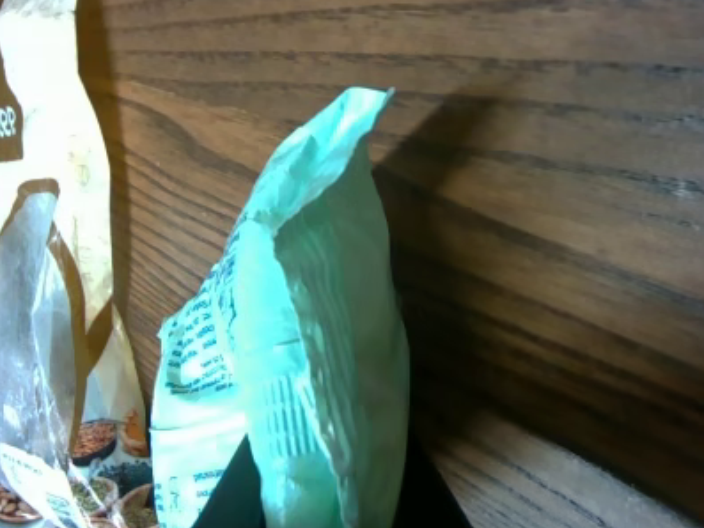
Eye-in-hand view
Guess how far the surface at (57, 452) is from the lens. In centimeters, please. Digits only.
18.8

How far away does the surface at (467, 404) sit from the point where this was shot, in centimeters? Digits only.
10.6

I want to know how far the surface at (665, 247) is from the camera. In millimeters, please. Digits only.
77

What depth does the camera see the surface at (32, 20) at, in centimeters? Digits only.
16.8

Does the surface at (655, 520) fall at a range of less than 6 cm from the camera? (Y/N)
N

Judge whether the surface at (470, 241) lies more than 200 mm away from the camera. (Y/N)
N

